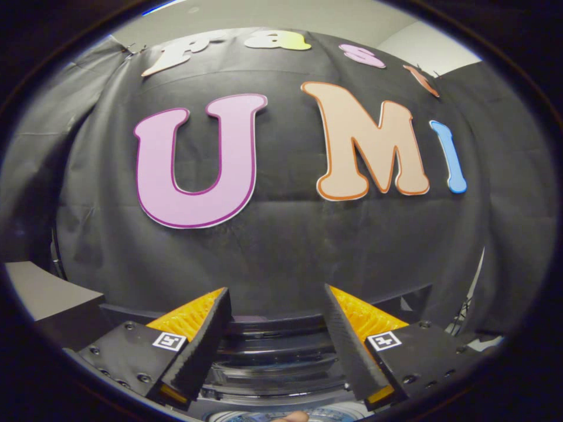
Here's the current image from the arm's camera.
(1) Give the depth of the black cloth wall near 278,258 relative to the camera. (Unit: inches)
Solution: Close to 13.7in.
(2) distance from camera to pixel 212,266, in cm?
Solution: Depth: 33.5cm.
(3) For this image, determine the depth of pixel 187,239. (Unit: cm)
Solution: Depth: 33.3cm.
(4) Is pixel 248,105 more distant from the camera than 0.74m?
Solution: No
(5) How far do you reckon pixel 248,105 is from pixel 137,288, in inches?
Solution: 20.8in or so.
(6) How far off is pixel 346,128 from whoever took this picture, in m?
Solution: Pixel 346,128 sits about 0.364m away.
